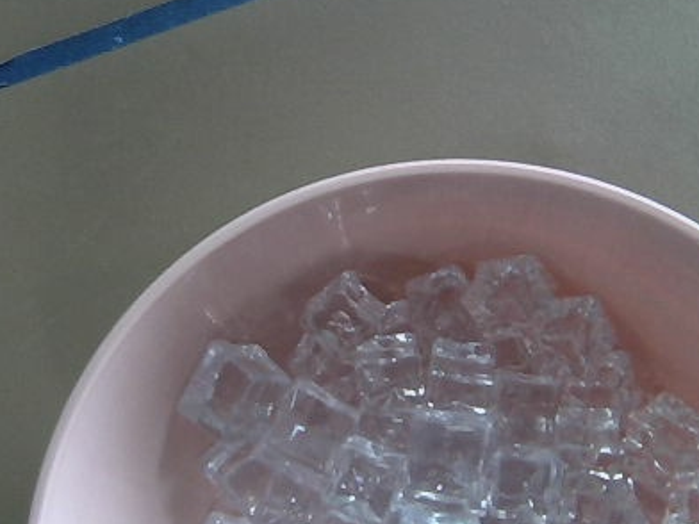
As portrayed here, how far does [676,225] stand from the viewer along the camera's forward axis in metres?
0.186

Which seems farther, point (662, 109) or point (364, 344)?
point (662, 109)

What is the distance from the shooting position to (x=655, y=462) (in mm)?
241

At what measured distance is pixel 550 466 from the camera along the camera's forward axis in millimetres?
238

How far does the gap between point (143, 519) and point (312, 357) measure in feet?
0.225

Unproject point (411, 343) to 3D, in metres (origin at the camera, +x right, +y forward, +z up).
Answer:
(0.018, 0.252, -0.025)

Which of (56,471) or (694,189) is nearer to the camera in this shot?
(56,471)

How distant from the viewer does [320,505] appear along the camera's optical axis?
9.56 inches

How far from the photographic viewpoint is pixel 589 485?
23.9 cm

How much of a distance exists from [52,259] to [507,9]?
0.615 ft

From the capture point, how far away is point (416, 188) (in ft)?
0.647

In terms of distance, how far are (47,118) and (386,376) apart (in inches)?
6.35

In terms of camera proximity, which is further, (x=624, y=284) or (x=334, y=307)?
(x=334, y=307)

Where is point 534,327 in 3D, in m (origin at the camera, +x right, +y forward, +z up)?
(0.054, 0.248, -0.019)

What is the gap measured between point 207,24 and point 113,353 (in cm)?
15.1

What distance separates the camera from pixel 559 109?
0.949ft

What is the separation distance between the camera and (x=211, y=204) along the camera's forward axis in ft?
0.973

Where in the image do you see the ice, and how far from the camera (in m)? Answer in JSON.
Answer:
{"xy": [441, 474], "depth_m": 0.241}
